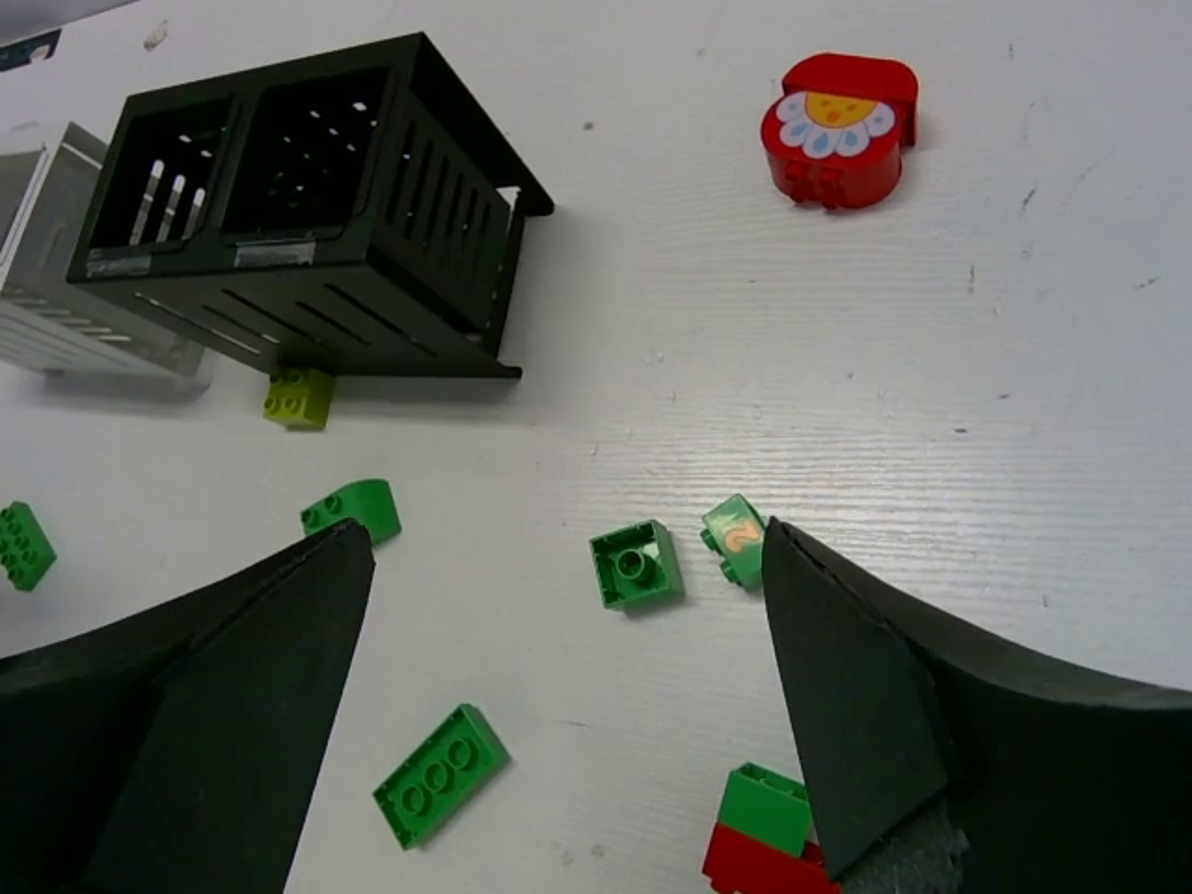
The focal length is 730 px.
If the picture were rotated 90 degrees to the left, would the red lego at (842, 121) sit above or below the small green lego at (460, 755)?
above
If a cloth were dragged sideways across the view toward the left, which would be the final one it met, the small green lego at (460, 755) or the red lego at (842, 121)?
the small green lego
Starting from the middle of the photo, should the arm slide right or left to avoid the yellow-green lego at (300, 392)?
right
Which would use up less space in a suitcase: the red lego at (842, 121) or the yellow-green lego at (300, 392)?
the yellow-green lego
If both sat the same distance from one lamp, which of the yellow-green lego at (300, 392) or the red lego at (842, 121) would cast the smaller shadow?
the yellow-green lego
